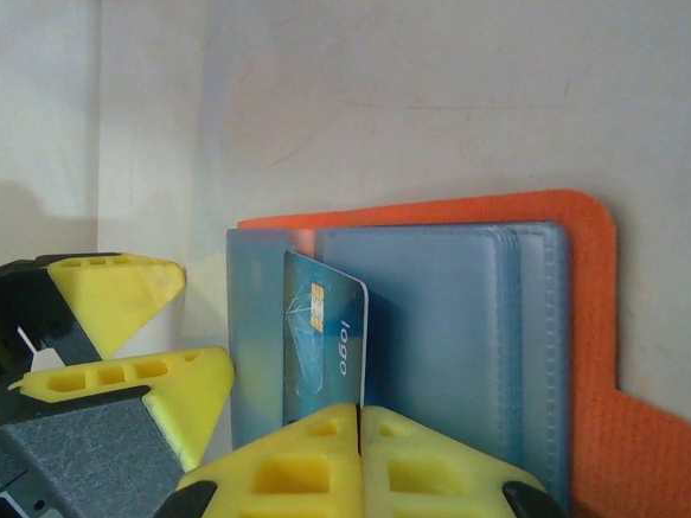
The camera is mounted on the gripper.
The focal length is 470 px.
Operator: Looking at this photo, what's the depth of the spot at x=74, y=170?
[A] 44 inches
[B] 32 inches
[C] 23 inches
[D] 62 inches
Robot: [C]
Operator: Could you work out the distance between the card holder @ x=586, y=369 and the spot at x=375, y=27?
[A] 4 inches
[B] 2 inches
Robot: [A]
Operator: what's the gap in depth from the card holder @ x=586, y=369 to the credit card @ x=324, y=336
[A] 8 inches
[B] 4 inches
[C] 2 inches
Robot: [C]
